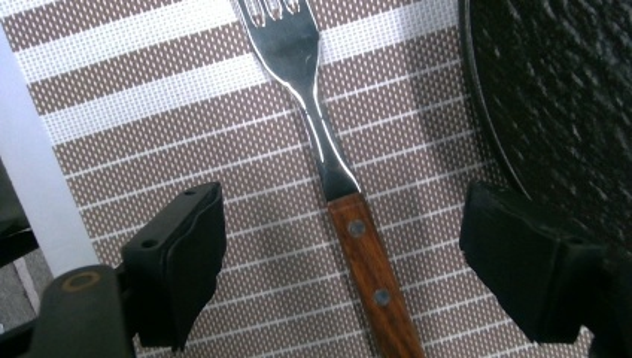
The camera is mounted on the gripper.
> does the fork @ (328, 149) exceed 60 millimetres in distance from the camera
Yes.
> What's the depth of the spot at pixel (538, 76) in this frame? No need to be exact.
Around 101 millimetres.
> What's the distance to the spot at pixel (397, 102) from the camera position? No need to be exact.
Around 117 millimetres.
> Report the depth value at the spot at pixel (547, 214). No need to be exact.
Around 74 millimetres.
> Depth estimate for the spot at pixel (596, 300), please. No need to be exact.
Around 64 millimetres.
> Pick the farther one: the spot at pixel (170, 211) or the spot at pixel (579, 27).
The spot at pixel (579, 27).
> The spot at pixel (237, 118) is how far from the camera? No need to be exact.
Around 117 millimetres.
